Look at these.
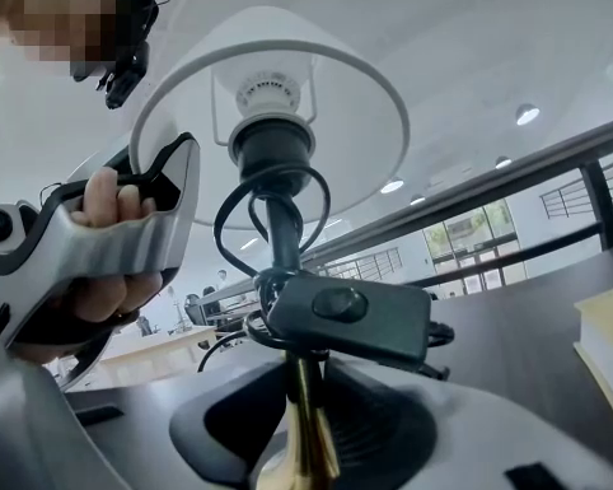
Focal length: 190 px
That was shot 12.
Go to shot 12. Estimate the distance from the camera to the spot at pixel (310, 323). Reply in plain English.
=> Maybe 85 mm.
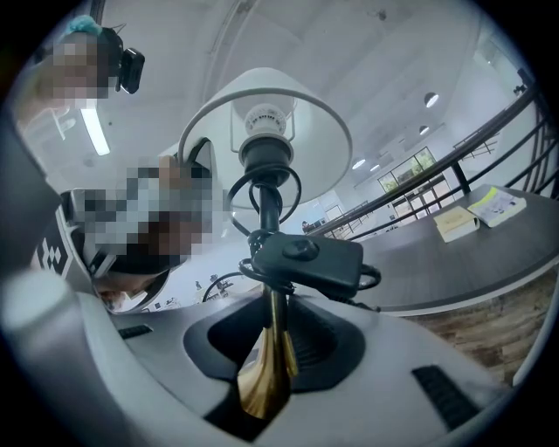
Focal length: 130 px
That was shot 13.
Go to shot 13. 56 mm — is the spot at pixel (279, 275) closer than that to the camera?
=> No
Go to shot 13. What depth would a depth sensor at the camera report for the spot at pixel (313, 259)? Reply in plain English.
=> Maybe 89 mm.
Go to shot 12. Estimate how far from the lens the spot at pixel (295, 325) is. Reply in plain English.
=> 85 mm or so.
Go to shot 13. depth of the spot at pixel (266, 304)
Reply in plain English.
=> The depth is 98 mm.
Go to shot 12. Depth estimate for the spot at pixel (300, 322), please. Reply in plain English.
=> Roughly 86 mm from the viewpoint.
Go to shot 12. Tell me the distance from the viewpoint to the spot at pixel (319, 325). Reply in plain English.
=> 84 mm or so.
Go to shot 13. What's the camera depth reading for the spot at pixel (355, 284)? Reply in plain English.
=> About 74 mm from the camera.
